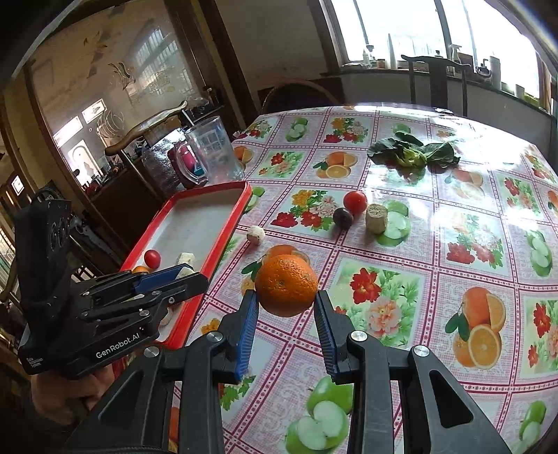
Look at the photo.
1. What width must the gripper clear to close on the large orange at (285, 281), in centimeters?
3.4 cm
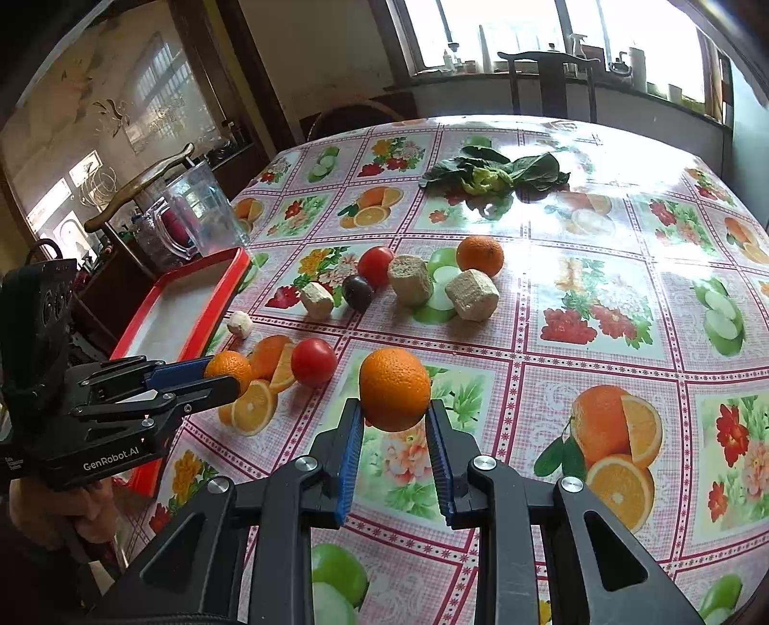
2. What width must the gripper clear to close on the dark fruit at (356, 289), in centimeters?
2.8 cm
